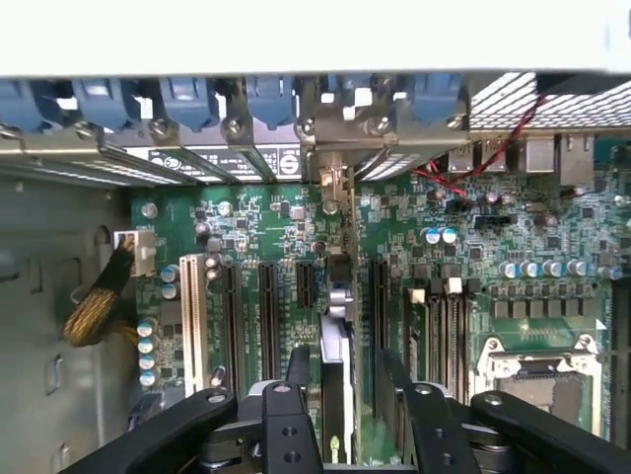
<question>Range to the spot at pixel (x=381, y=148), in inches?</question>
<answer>4.5 in</answer>
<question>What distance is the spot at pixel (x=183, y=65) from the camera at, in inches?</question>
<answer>2.5 in</answer>
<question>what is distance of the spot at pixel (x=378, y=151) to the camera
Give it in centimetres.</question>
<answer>12.0 cm</answer>
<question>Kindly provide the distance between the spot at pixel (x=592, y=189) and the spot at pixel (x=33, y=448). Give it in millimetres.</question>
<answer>298 mm</answer>
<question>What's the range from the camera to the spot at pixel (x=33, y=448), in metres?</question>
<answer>0.145 m</answer>
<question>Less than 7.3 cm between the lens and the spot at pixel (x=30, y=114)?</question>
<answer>No</answer>
